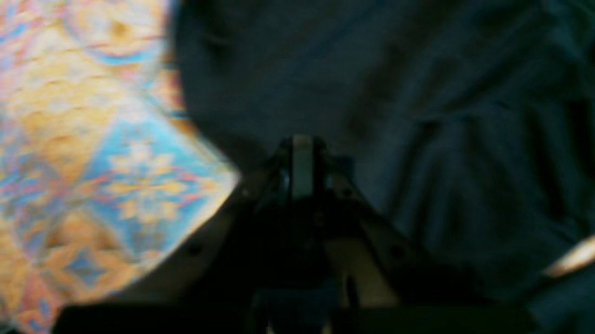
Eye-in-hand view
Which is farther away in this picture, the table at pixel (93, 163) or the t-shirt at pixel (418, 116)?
Probably the table.
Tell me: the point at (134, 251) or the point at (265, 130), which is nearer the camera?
Looks like the point at (265, 130).
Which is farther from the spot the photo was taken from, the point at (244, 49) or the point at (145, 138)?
It would be the point at (145, 138).
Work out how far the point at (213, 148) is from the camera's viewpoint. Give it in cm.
Depth: 16.7 centimetres.
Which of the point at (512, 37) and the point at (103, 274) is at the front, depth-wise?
Closer: the point at (512, 37)
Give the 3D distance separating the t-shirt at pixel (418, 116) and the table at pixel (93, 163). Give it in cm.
Straight line: 22.5 centimetres.
